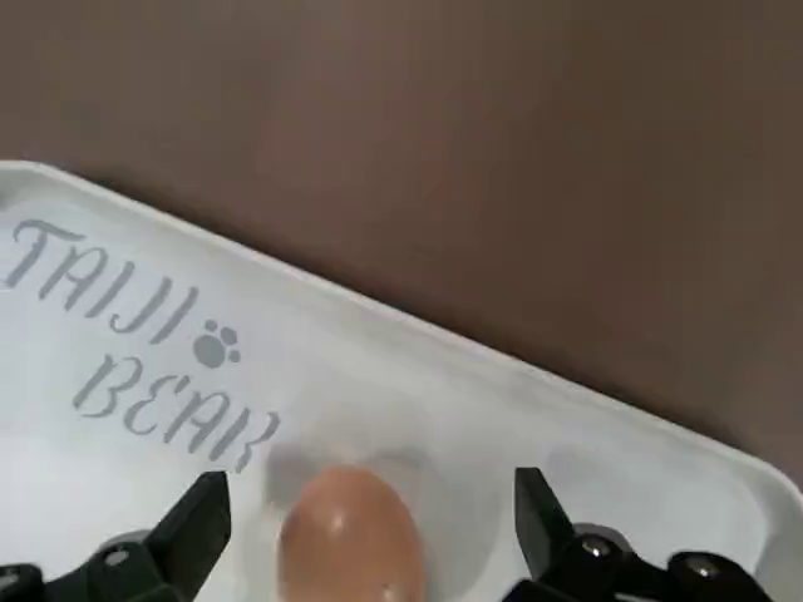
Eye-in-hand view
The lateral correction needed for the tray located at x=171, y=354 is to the left.
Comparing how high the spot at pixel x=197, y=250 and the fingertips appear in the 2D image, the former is higher.
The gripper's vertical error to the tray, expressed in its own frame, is 4 centimeters up.
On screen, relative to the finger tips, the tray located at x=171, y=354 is higher.
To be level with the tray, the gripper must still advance 1 centimeter.
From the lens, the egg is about 14 centimeters away.
